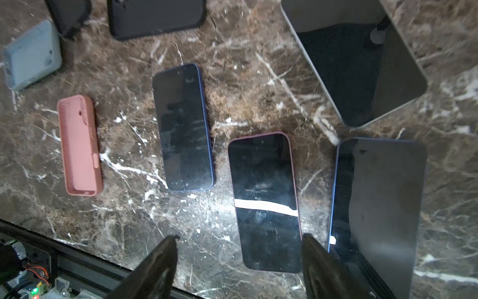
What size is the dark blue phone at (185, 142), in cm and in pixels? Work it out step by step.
Physical span: about 14.5 cm
Opposite edges: (175, 68), (192, 189)
Span in pixels = sqrt((192 - 175)^2 + (189 - 68)^2) = 122 px
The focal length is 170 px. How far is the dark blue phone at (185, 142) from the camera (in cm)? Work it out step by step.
Distance = focal length * physical span / span in pixels = 170 * 14.5 / 122 = 20.2 cm
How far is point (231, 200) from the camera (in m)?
0.21
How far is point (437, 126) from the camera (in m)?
0.15
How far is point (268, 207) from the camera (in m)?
0.19
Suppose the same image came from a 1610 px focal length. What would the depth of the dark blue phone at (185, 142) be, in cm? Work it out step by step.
Distance = focal length * physical span / span in pixels = 1610 * 14.5 / 122 = 191.4 cm
